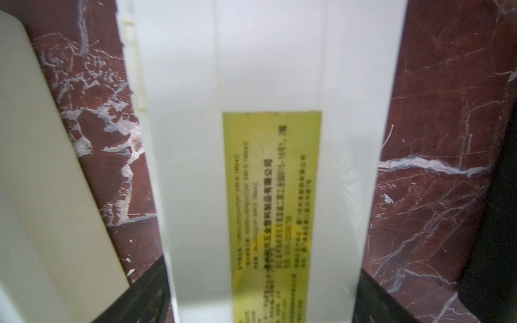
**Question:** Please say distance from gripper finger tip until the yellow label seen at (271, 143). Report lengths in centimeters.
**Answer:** 6.7

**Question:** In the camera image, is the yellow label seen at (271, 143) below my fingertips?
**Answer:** no

